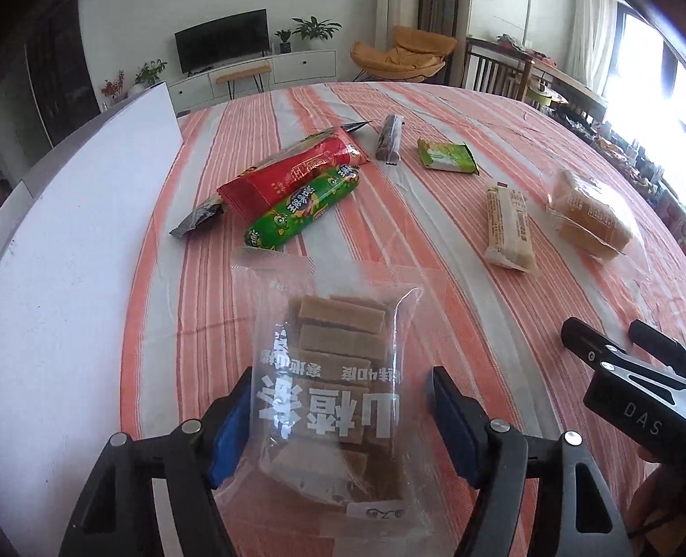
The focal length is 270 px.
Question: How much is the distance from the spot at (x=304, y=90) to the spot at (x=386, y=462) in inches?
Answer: 21.2 in

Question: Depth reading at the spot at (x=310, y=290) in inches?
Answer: 5.8 in

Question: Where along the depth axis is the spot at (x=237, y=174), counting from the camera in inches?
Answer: 9.0 in

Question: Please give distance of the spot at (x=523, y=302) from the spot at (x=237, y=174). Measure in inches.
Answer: 10.0 in

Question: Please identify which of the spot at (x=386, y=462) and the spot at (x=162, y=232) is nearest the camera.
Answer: the spot at (x=386, y=462)

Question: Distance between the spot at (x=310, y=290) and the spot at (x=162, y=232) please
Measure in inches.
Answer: 5.6 in

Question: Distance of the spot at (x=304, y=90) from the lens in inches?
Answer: 16.3 in

